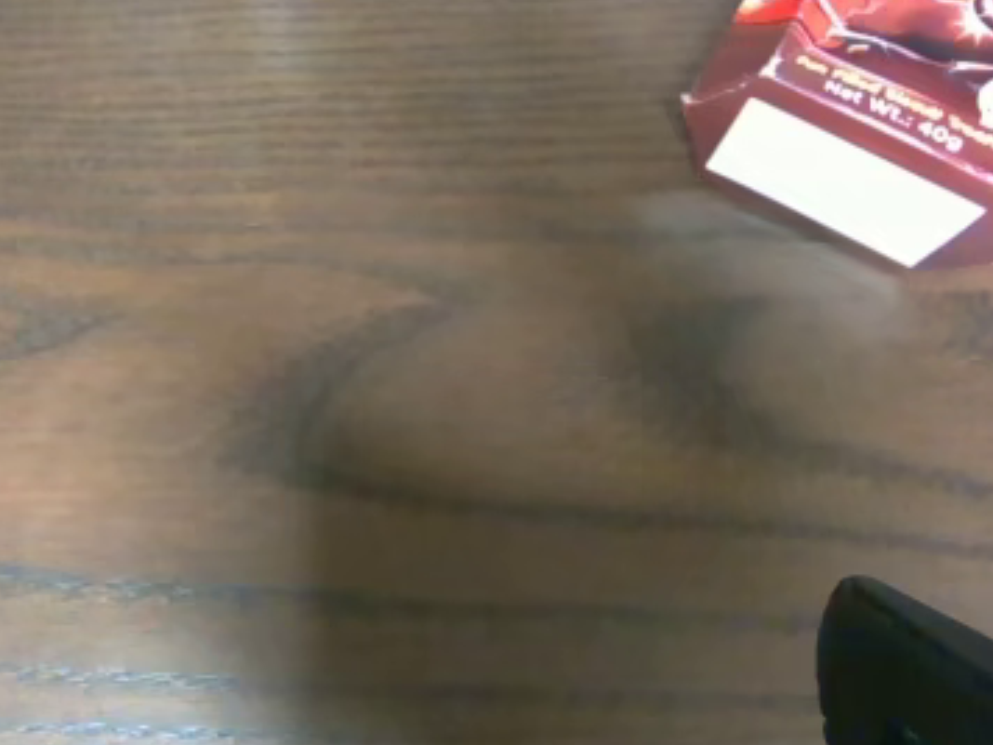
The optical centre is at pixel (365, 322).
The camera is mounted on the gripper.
Q: Tell me the coordinates of the red packet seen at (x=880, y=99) in the camera's frame of reference, where the axes are x forward, y right, z down, in centimetres.
A: (19.3, 11.0, -4.8)
